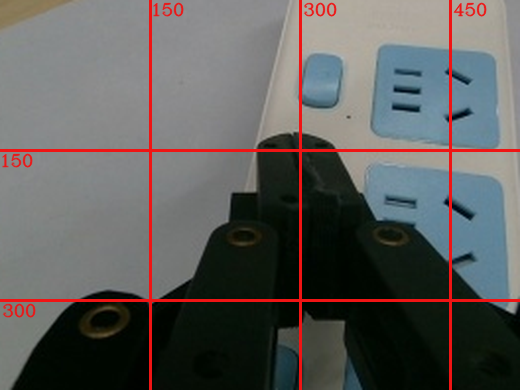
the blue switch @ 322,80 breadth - 11 mm.
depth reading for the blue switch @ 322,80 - 129 mm.
